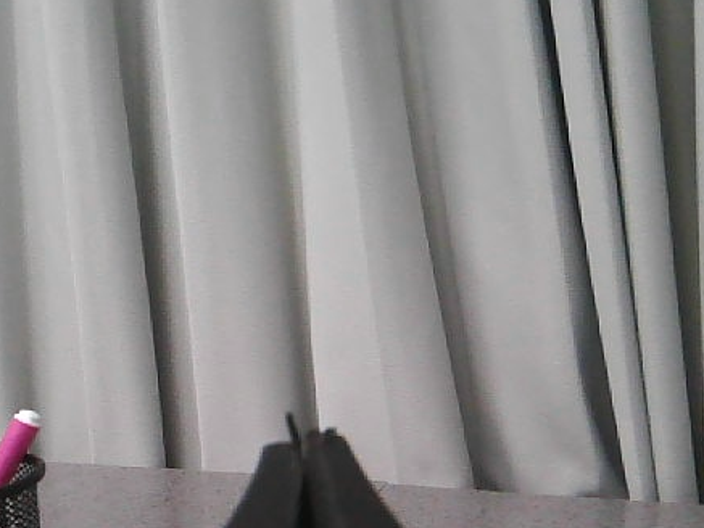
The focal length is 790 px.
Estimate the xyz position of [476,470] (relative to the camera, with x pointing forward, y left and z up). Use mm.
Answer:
(686, -107, -179)

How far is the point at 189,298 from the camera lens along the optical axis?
0.71 meters

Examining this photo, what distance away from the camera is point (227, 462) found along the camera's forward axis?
718mm

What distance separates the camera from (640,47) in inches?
24.14

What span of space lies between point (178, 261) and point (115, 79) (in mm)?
179

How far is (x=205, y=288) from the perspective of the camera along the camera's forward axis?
70.5cm

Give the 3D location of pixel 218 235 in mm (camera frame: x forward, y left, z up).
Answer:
(702, 120, 25)

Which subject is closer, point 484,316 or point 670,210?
point 670,210

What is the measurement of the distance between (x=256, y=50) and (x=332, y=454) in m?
0.65

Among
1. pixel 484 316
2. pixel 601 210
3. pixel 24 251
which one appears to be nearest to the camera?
pixel 601 210

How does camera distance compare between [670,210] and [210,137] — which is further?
[210,137]

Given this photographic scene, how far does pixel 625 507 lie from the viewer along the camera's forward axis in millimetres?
583

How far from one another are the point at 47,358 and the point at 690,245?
2.004 ft

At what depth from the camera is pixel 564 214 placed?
2.125 feet

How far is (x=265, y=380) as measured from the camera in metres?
0.71

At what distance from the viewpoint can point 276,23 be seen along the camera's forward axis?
698 millimetres

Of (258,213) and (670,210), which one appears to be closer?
(670,210)

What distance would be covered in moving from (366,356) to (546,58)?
0.28m

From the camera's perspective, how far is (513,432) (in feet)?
2.23

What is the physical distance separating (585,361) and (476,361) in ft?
0.29

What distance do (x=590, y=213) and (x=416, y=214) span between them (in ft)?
0.45

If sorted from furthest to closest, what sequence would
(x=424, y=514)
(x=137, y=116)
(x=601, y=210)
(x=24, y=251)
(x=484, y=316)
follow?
(x=24, y=251), (x=137, y=116), (x=484, y=316), (x=601, y=210), (x=424, y=514)

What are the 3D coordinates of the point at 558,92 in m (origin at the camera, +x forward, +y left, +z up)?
(0.650, -0.165, 0.137)
